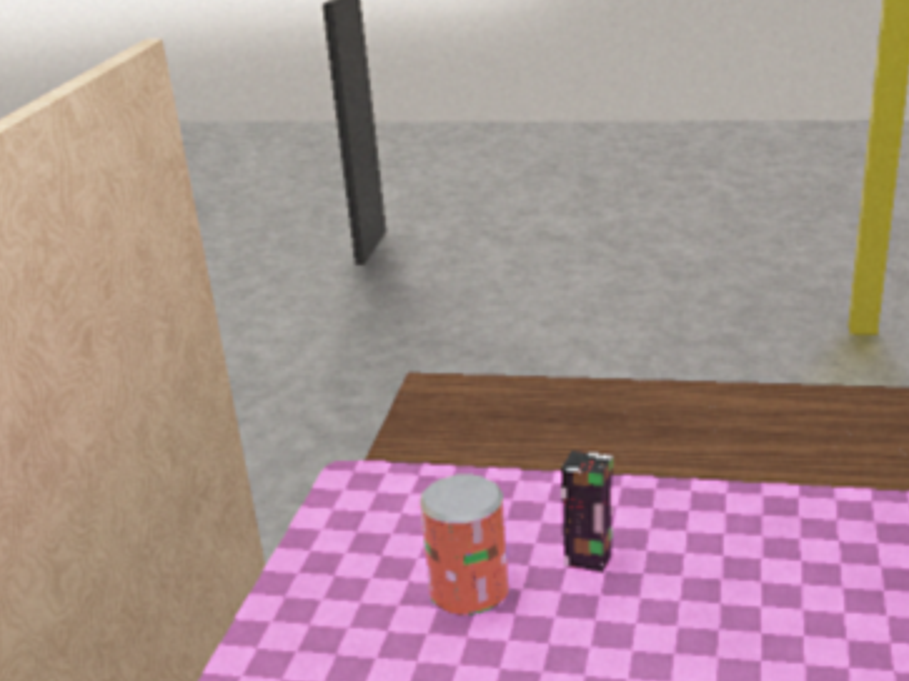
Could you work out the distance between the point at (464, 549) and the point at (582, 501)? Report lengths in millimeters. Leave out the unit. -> 124
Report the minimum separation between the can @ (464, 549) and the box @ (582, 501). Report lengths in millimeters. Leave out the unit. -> 58
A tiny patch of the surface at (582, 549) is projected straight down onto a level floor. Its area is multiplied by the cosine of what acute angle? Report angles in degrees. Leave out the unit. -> 90
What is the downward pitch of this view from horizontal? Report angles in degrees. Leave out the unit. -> 26
